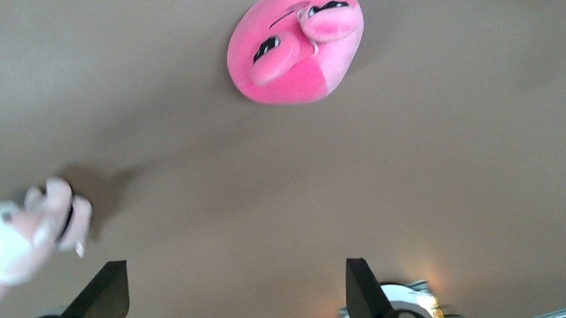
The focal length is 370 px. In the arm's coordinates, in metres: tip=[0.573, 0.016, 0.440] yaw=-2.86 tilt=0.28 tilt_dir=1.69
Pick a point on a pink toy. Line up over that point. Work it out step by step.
Pink toy: pixel (293, 42)
Where the gripper would land: (264, 60)
Error right in the picture ≈ 0.036 m
Error up in the picture ≈ 0.055 m
Picture right, in the arm's axes = (cos(yaw), sin(yaw)) = (cos(-2.86), sin(-2.86)) = (-0.961, -0.278)
Picture up, in the arm's axes = (-sin(yaw), cos(yaw)) = (0.278, -0.961)
Move = error right × picture right + error up × picture up = 0.036 × (-0.961, -0.278) + 0.055 × (0.278, -0.961) = (-0.019, -0.063) m
Target = tip + move = (0.573, 0.016) + (-0.019, -0.063) = (0.554, -0.047) m
Distance to move = √((-0.019)² + (-0.063)²) = 0.066 m
Lined up already (within 0.02 m)? 0.066 ≥ 0.02, so no
